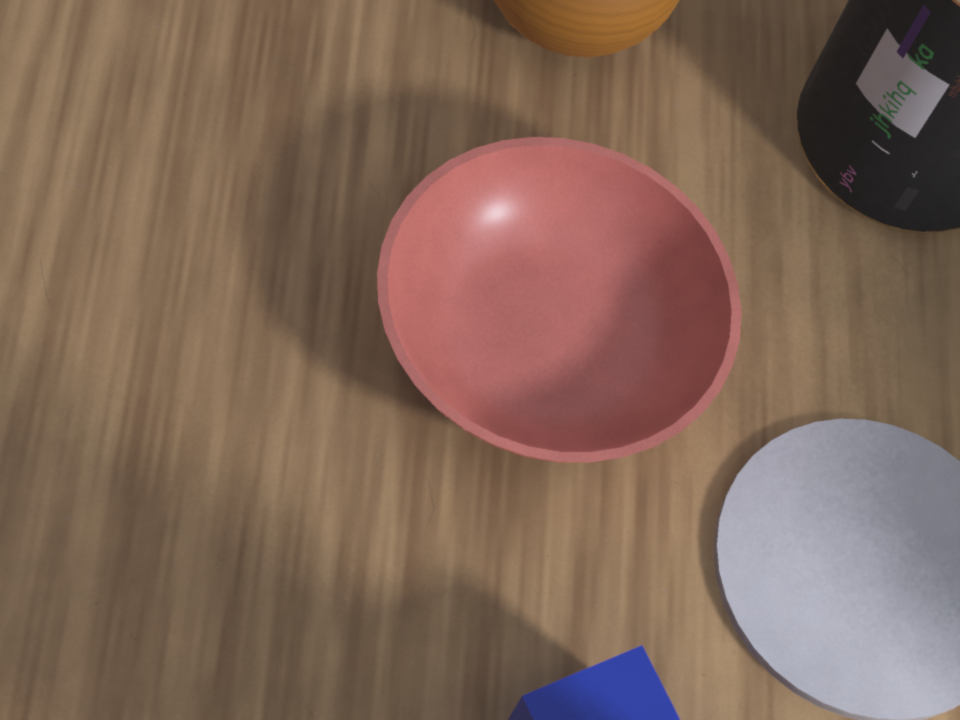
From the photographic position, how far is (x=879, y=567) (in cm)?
54.6

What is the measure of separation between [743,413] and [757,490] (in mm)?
27

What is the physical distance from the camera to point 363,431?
0.545 metres

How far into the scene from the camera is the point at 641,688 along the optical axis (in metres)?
0.485

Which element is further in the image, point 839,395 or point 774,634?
point 839,395

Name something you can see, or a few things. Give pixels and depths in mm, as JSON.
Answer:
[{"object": "bowl", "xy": [559, 299], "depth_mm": 571}]

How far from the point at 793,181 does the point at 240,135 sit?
0.177 metres

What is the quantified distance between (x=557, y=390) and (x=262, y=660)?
11.8 centimetres

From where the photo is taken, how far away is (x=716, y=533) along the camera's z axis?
1.790 ft

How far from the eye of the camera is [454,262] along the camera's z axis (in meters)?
0.567

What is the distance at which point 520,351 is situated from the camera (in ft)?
1.839

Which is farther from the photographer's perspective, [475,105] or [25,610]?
[475,105]

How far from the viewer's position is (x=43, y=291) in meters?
0.550

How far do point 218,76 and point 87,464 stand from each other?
0.453 ft

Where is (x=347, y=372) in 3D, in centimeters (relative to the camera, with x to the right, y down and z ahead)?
(-3.9, 0.4, 55.3)

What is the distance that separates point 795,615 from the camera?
53.5cm

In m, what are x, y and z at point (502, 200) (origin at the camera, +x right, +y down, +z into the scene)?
(0.007, -0.048, 0.572)
